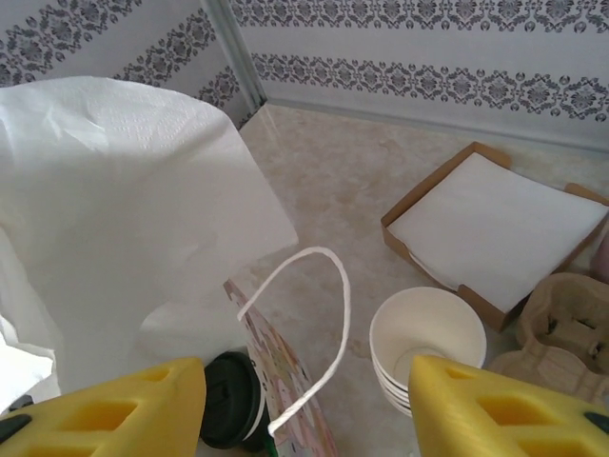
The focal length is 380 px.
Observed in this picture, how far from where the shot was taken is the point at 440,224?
1.728 ft

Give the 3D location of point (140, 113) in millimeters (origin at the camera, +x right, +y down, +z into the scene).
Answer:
(-75, -54, 170)

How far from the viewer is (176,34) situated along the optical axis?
2.498 feet

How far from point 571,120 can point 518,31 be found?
16.7cm

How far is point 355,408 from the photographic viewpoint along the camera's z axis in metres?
0.455

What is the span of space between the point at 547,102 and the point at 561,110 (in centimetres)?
2.6

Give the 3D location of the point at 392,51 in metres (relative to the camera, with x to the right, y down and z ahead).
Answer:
(0.158, -0.325, 0.670)

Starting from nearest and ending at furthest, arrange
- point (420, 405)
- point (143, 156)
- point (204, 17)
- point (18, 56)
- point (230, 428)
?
point (420, 405), point (143, 156), point (230, 428), point (18, 56), point (204, 17)

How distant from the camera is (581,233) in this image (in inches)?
17.65

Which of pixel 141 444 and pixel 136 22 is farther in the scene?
pixel 136 22

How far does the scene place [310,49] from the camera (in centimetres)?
77.0

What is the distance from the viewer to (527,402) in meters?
0.069

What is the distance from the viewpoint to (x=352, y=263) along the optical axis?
1.905ft

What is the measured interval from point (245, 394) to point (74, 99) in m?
0.289

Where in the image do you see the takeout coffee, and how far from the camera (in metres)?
(226, 407), 0.346 metres

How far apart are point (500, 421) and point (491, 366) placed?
0.349 meters

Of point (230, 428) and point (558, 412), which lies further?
point (230, 428)

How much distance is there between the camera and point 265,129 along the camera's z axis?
2.825 feet
